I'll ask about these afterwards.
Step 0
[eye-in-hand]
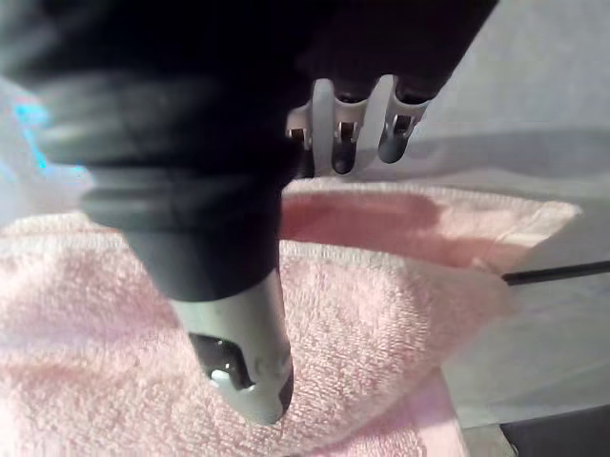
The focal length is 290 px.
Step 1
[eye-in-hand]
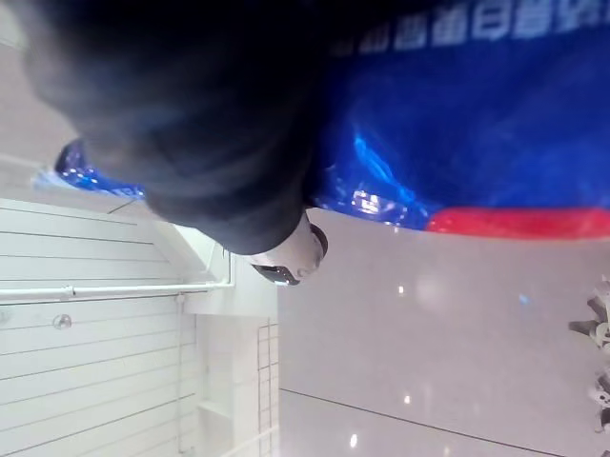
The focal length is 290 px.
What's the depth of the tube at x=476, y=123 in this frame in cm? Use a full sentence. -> Seen from the camera, the tube at x=476, y=123 lies at a depth of 5.6 cm.
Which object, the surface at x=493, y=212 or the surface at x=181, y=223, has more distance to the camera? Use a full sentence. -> Of the surface at x=493, y=212 and the surface at x=181, y=223, the one with the larger depth is the surface at x=181, y=223.
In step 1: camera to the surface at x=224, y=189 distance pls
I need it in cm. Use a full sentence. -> Looking through the camera, the surface at x=224, y=189 is about 7.0 cm away.
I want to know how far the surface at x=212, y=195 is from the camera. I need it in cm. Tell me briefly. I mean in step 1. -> The surface at x=212, y=195 is at a depth of 7.2 cm.
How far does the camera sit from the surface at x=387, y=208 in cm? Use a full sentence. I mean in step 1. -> From the lens, the surface at x=387, y=208 is about 7.2 cm away.
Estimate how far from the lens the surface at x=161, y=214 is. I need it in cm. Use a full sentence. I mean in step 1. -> The estimated depth of the surface at x=161, y=214 from the camera is 8.6 cm.
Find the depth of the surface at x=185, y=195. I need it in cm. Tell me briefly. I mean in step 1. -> The surface at x=185, y=195 is at a depth of 7.4 cm.
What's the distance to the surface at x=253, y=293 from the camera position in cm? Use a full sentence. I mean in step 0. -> From the lens, the surface at x=253, y=293 is about 6.5 cm away.
